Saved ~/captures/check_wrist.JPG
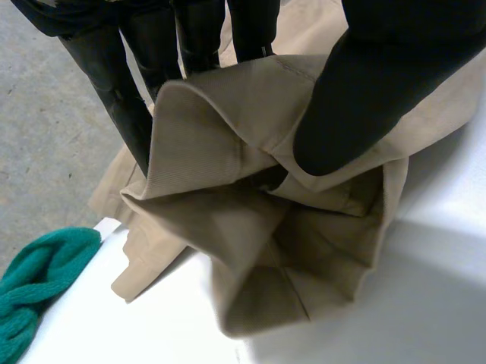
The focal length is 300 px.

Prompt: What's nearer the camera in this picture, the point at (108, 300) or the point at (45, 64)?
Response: point at (108, 300)

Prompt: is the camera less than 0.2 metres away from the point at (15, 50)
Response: No

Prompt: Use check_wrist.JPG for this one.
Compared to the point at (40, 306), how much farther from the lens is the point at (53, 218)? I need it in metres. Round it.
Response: 0.21

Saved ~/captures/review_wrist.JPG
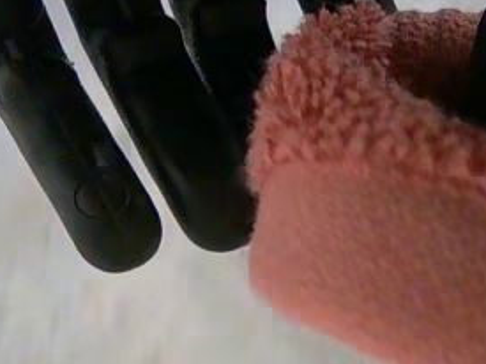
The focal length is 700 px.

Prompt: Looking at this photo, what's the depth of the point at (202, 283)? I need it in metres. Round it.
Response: 0.74

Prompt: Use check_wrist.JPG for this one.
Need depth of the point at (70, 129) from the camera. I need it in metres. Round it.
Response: 0.54

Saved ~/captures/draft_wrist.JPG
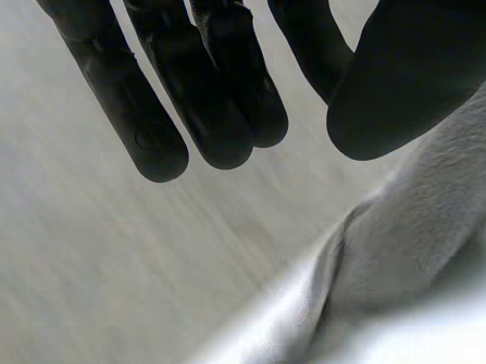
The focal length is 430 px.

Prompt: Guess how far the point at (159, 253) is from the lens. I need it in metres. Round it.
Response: 0.62

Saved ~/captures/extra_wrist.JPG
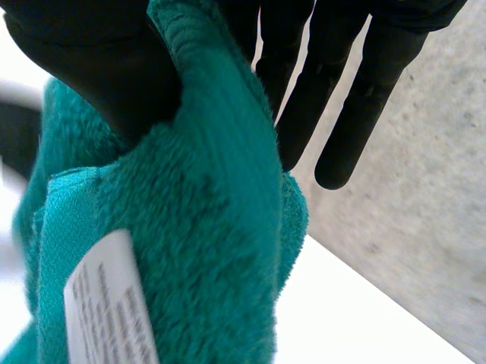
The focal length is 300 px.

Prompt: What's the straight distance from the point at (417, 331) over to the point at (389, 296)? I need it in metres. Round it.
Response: 0.09

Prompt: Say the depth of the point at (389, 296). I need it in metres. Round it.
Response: 0.67

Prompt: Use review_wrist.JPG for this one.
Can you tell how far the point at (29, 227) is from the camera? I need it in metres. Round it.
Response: 0.80

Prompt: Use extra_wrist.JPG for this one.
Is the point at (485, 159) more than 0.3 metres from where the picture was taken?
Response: Yes

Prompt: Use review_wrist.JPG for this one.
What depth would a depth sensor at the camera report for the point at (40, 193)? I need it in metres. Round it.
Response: 0.83

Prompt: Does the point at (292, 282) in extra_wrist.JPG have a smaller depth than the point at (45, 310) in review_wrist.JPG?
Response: Yes

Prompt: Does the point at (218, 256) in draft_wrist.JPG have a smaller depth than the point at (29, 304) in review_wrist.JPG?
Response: Yes

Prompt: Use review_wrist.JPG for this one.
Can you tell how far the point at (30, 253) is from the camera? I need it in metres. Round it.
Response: 0.78

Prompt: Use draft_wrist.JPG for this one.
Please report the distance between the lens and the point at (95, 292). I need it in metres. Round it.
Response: 0.59

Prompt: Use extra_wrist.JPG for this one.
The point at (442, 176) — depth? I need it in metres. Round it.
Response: 0.60

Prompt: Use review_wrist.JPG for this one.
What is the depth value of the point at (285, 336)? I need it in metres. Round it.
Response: 0.70

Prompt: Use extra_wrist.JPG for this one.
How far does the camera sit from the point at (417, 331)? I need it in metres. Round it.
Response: 0.60

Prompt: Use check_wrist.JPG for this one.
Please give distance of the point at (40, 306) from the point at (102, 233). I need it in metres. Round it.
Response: 0.16

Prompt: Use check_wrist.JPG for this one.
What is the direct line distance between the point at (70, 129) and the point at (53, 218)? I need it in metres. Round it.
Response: 0.17

